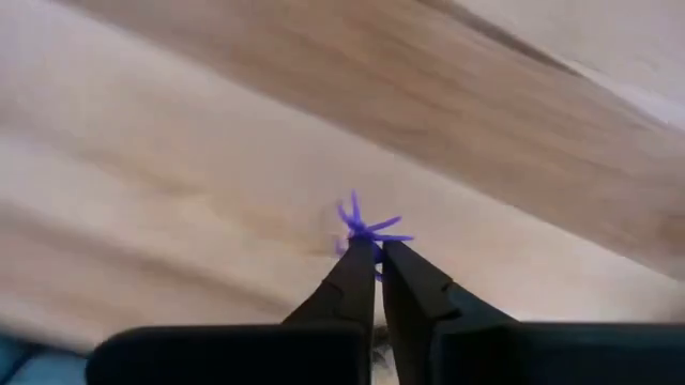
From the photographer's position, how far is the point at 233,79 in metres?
0.099

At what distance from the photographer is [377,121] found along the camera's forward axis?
0.103 metres

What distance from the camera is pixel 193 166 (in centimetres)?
11.7

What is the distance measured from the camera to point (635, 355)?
0.114ft

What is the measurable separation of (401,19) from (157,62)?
68 mm

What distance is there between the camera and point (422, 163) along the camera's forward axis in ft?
0.363

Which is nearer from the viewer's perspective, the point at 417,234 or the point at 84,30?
the point at 84,30

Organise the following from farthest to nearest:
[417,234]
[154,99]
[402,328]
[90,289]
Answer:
1. [90,289]
2. [417,234]
3. [154,99]
4. [402,328]

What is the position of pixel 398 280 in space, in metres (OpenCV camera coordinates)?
(0.011, 0.020, 0.080)

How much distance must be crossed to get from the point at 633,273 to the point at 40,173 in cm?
22.4

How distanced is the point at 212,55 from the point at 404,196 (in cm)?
7.2

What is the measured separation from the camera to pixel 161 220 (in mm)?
133

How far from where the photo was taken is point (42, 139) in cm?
11.5

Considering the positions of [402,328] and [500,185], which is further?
[500,185]

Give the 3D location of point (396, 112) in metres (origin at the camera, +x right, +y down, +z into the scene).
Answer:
(0.014, -0.023, 0.101)

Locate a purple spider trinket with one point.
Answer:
(367, 231)

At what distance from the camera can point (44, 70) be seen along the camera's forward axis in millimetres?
101

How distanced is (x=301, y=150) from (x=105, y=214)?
0.279 feet
